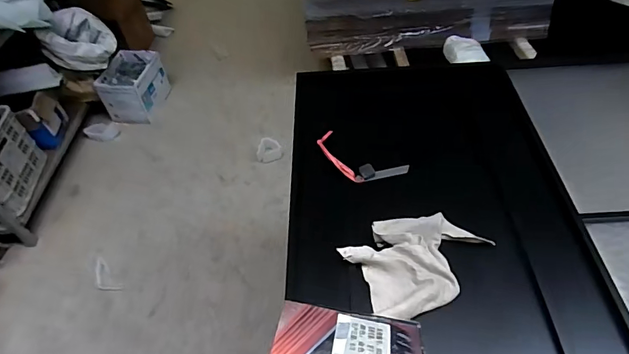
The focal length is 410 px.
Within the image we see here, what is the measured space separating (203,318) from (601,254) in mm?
1291

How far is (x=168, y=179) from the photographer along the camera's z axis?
1867 mm

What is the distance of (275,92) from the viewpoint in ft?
7.847

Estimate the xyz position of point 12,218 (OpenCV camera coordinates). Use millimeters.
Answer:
(-1170, 157, 1661)

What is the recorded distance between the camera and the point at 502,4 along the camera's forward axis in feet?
6.295

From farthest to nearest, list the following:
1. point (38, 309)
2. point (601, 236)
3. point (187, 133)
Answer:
point (187, 133), point (38, 309), point (601, 236)

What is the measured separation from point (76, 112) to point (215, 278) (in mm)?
1146

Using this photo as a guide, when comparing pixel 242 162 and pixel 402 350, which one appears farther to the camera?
pixel 242 162

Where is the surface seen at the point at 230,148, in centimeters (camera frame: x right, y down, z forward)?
(-45.9, -16.0, 228.2)

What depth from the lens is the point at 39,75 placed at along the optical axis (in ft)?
5.860

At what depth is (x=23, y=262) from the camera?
171.2 centimetres

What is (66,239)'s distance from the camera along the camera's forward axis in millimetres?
1719

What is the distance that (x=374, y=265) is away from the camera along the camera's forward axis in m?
0.611

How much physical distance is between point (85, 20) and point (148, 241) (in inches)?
46.88

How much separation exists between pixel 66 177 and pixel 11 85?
45.8 centimetres

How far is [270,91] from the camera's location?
95.44 inches

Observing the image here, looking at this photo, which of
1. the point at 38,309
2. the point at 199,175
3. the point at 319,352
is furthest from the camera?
the point at 199,175

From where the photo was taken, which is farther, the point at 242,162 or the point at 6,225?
the point at 242,162

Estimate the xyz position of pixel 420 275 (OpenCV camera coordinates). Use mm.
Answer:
(153, 140, 584)

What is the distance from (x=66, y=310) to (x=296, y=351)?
4.864 ft

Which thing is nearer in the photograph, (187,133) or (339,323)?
(339,323)

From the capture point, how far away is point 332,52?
2.071 m

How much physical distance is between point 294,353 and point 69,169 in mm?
1931
